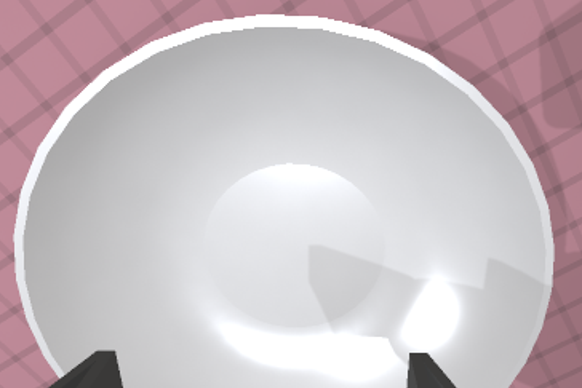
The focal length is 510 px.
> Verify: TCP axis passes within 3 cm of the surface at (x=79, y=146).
No
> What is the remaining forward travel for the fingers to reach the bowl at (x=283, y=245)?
Roughly 10.8 cm
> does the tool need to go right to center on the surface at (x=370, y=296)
Yes
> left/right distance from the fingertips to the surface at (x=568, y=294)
13.1 cm right
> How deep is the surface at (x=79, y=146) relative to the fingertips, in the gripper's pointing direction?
Roughly 7.0 cm
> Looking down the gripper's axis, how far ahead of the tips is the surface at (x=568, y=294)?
Roughly 11.7 cm
